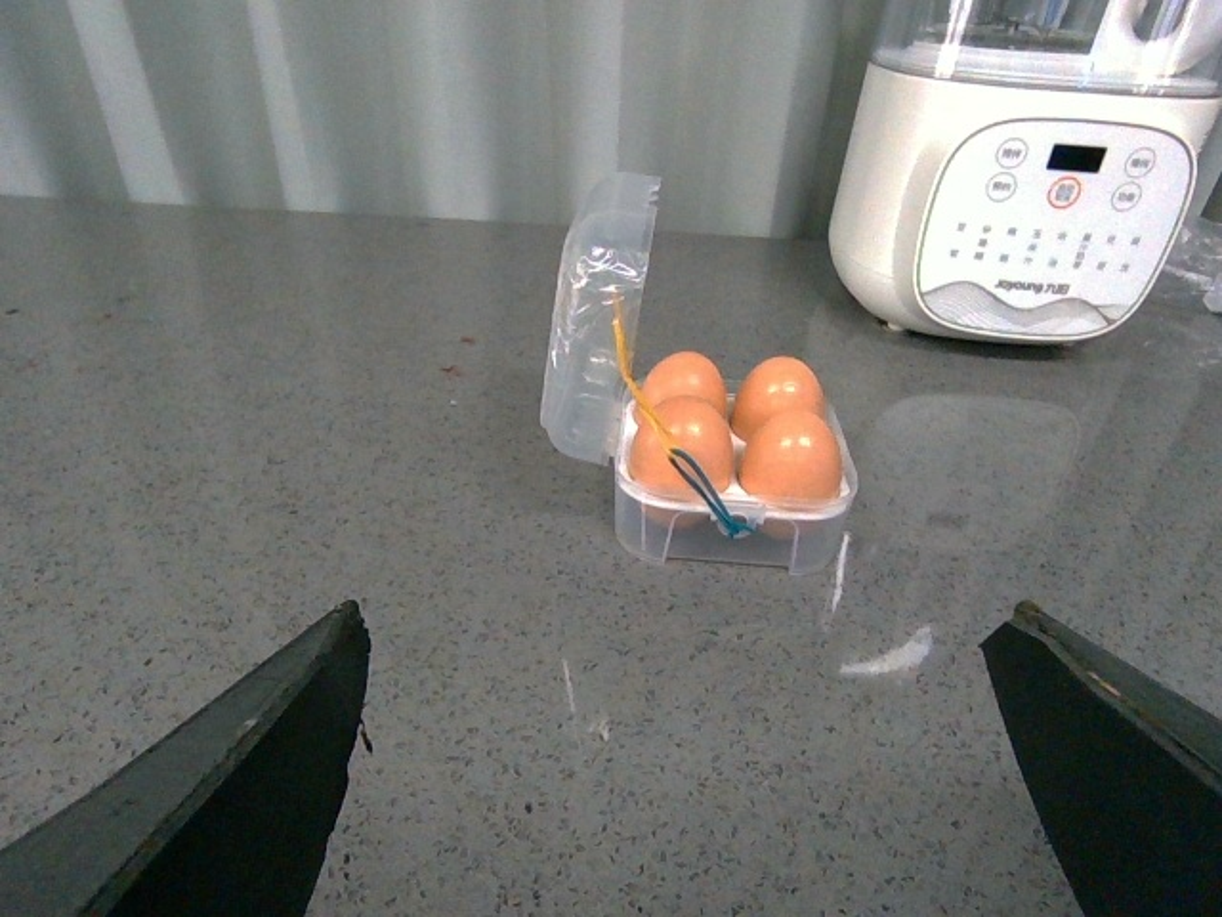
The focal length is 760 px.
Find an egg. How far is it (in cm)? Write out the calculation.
Location: (783, 383)
Endpoints: (733, 407), (817, 380)
Apparent size = √((817 − 733)² + (407 − 380)²) = 88 px
Actual size ≈ 3.8 cm
Depth = focal length × actual size / apparent size = 760 × 3.8 / 88 = 32.8 cm
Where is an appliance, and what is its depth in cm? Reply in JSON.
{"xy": [1020, 176], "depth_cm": 44.2}
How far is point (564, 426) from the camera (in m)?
0.28
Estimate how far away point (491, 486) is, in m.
0.35
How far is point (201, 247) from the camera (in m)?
0.64
